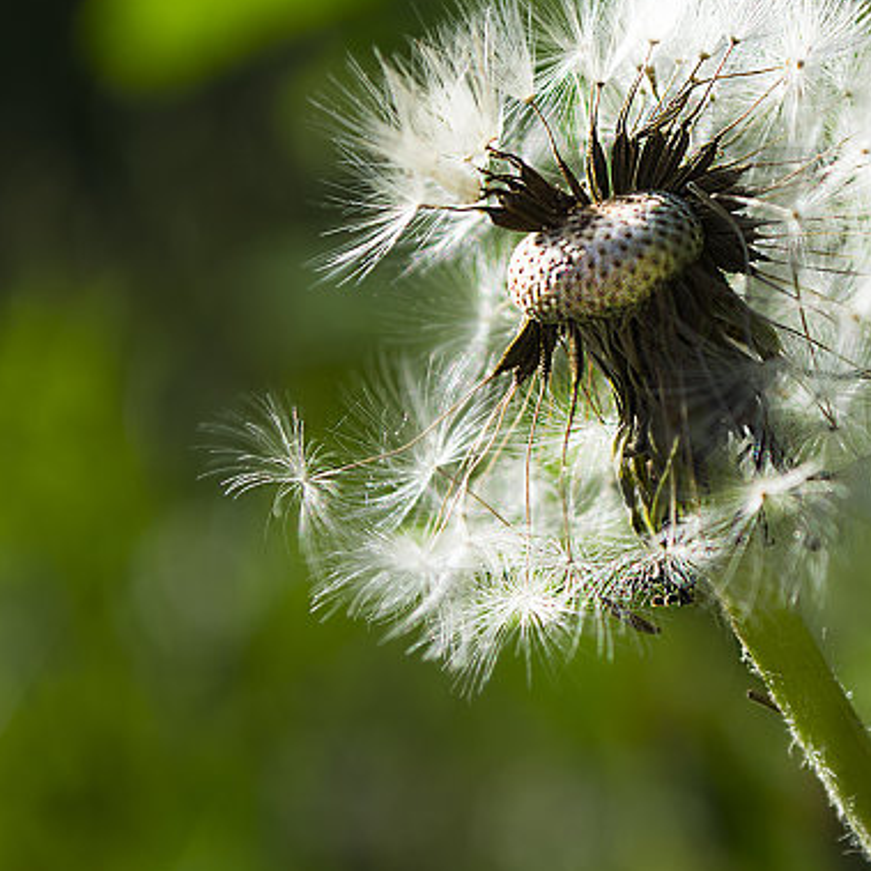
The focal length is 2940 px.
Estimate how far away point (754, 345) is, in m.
0.149
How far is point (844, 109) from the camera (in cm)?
16.0
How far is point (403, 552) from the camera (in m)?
0.156
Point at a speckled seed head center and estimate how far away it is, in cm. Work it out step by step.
Location: (603, 258)
Opposite edges: (511, 295), (699, 221)
Span in the image = √((699 - 511)² + (295 - 221)²) = 202 px
Real span ≈ 1.0 cm
Depth = focal length · real span / span in the image = 2940 · 1.0 / 202 = 14.6 cm
